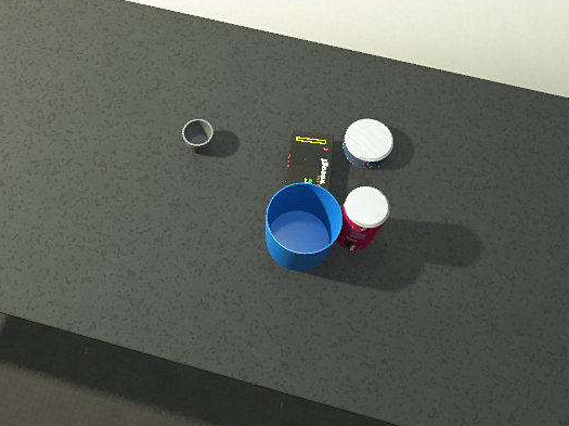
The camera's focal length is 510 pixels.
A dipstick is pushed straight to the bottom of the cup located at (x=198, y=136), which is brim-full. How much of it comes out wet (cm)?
Roughly 4 centimetres
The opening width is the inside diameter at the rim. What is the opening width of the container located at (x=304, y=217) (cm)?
Roughly 11 centimetres
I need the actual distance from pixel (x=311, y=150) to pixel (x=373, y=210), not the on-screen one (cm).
Roughly 19 centimetres
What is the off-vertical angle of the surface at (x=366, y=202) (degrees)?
Roughly 90°
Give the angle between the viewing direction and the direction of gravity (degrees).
Roughly 22°
